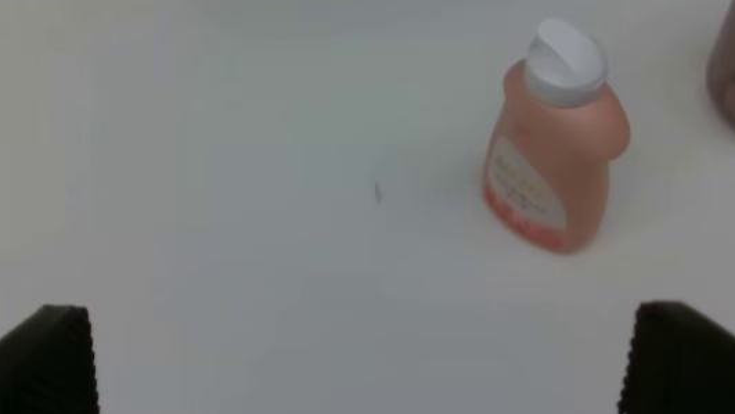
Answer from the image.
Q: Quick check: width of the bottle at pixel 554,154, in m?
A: The real-world width of the bottle at pixel 554,154 is close to 0.047 metres.
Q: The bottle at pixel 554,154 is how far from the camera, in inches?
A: The estimated depth of the bottle at pixel 554,154 from the camera is 12.5 inches.
